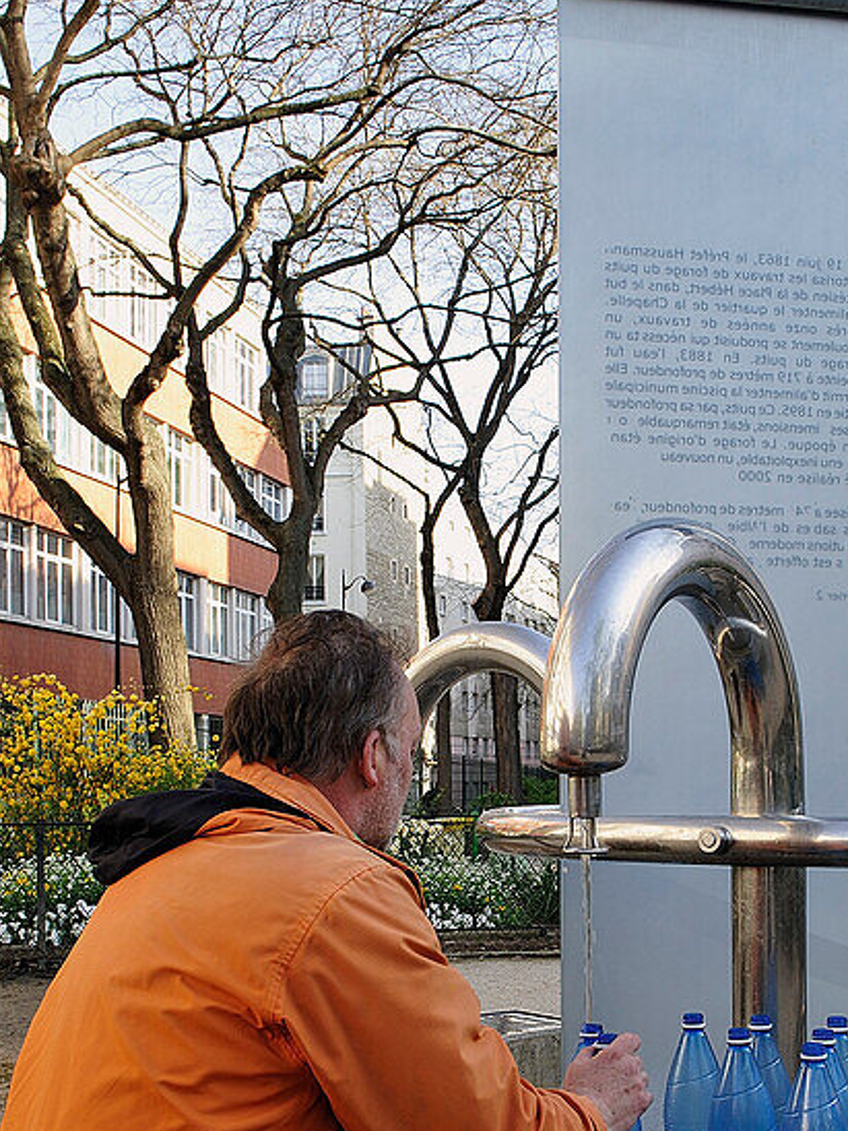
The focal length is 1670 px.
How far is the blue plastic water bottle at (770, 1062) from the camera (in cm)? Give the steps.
Endpoints: (753, 1014), (784, 1113)
Real span ≈ 18.3 cm
Apparent span = sqrt((784 - 753)^2 + (1113 - 1014)^2) = 104 px
Depth = focal length * real span / apparent span = 1670 * 18.3 / 104 = 293.9 cm
